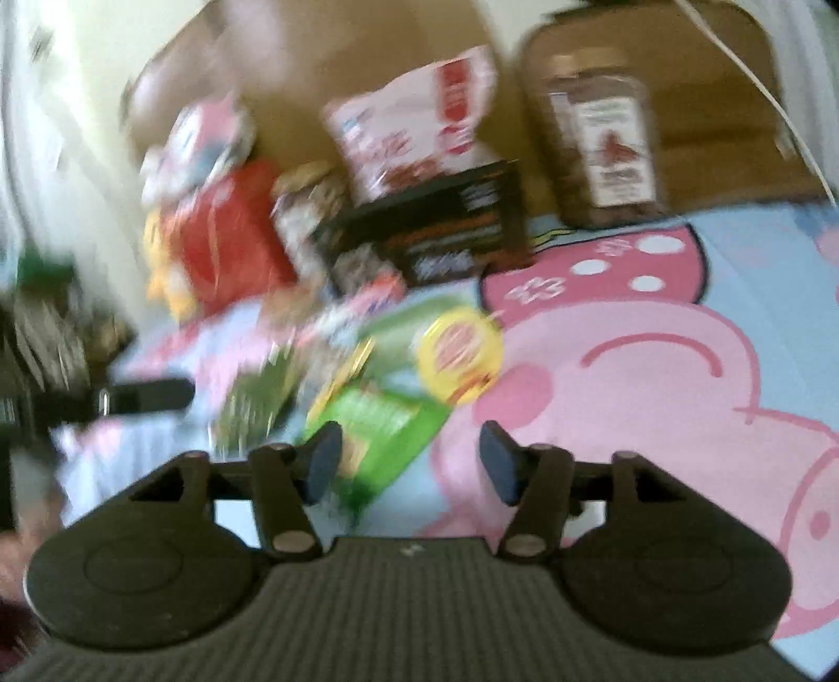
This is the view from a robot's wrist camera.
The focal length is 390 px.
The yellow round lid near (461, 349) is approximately 5 cm in width.
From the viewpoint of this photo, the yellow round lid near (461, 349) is 20 cm away.
